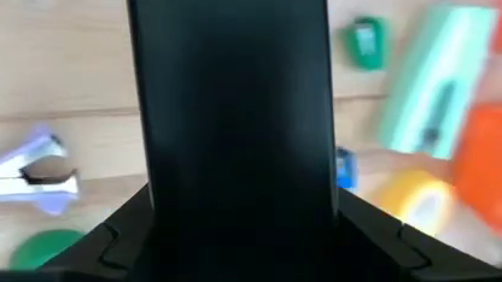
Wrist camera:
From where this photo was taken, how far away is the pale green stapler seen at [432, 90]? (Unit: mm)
Looks like 307 mm.
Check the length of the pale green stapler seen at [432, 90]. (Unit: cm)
Approximately 12.3 cm.
